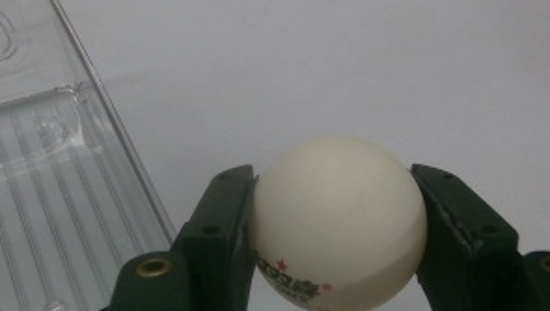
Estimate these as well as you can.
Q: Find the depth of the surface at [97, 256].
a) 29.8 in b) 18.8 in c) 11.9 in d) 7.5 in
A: d
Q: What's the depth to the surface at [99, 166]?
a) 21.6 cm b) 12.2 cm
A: a
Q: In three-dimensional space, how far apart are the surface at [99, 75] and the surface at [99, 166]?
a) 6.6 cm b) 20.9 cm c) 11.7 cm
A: a
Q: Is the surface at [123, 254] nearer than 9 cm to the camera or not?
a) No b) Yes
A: a
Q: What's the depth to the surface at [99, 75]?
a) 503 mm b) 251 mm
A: b
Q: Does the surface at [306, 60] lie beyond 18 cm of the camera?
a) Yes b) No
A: a
